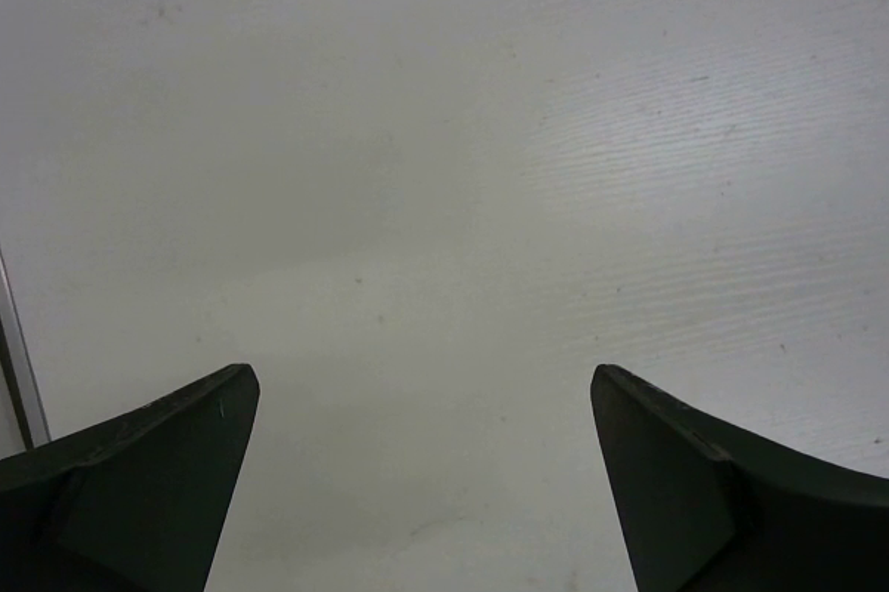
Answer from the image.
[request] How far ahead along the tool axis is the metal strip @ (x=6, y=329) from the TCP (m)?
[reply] Approximately 0.122 m.
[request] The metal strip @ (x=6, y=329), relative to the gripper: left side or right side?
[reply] Pretty sure it's left.
